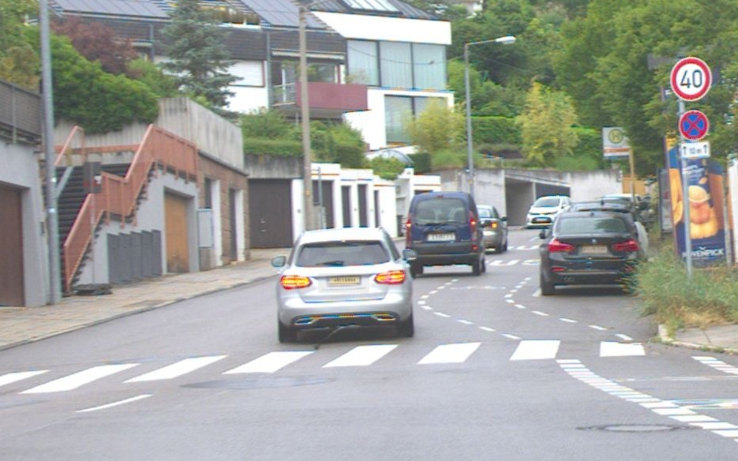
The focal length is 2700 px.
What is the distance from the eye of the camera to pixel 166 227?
6157 centimetres

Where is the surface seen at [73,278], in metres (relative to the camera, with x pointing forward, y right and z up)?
(51.52, -5.58, -0.90)

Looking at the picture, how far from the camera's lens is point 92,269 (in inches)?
2121

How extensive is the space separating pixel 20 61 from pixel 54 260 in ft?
13.2

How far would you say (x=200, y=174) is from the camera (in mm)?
66687

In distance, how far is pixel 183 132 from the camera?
64.5 m

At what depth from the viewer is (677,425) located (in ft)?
60.6

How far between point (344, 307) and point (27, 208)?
17.3m

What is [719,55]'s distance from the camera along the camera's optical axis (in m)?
39.7

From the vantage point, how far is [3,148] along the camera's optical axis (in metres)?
47.9

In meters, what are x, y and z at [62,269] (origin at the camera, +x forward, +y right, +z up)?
(51.58, -5.80, -0.73)

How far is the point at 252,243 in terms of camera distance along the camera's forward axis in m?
74.2

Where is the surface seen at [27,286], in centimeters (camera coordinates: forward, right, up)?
(4990, -626, -101)

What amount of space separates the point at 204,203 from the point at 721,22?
29.9 m

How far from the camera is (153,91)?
69.6 meters

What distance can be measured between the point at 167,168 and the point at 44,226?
428 inches
